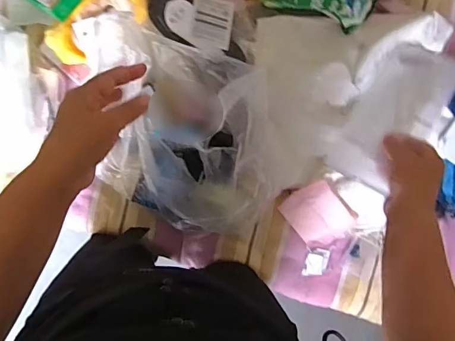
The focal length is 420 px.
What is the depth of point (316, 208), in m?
0.766
